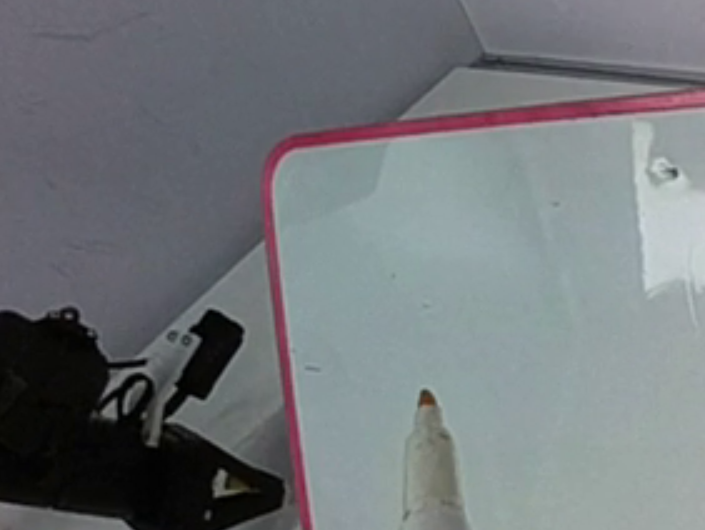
The camera sees pixel (151,41) at a depth of 31 inches.
Pixel (478,246) and pixel (213,193) differ in depth, and the closer of them is pixel (478,246).
Seen from the camera, pixel (61,231) lies at a depth of 31 inches.
From the camera's viewpoint, the farther of pixel (11,443) and pixel (533,336) is pixel (11,443).
